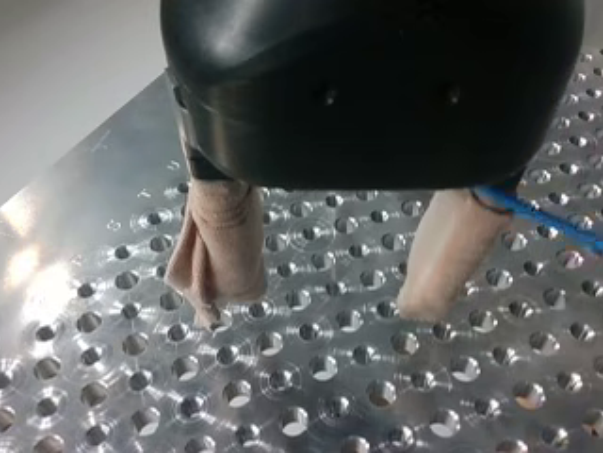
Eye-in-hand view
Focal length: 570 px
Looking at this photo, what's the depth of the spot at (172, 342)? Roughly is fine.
19 cm
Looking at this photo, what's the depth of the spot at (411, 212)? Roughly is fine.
23 cm
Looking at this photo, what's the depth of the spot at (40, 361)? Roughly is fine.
19 cm
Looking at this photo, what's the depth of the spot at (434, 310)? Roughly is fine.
15 cm
